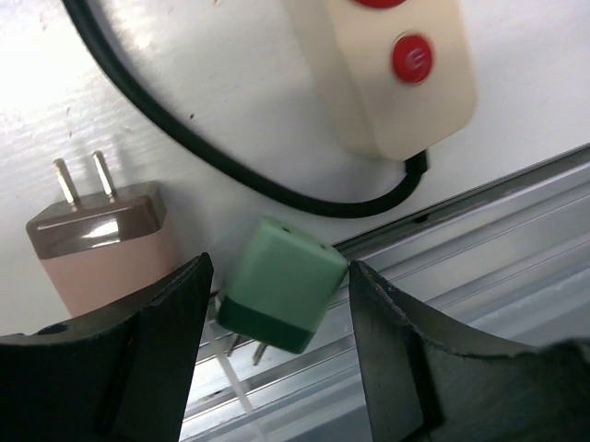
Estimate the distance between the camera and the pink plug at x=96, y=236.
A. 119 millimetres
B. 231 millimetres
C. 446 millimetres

A. 119 millimetres

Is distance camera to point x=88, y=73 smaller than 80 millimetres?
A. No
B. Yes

A. No

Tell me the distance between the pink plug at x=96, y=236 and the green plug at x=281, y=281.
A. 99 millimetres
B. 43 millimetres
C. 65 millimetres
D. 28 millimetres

C. 65 millimetres

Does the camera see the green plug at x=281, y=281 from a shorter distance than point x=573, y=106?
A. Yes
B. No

A. Yes

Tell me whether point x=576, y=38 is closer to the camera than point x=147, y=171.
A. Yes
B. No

B. No

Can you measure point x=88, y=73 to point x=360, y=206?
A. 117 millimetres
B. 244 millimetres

A. 117 millimetres

